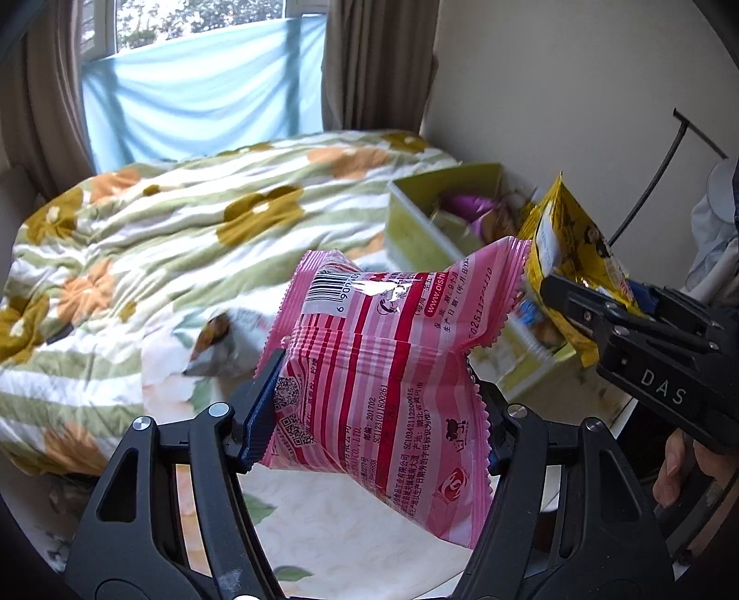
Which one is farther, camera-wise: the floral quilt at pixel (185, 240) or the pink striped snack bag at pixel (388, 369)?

the floral quilt

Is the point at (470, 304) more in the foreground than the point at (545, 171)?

yes

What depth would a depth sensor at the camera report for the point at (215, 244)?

0.707 metres

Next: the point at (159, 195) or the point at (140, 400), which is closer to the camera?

the point at (140, 400)

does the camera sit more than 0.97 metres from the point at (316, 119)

yes

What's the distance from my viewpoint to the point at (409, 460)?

0.074 metres

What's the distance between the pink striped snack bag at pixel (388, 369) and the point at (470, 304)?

0.033 metres

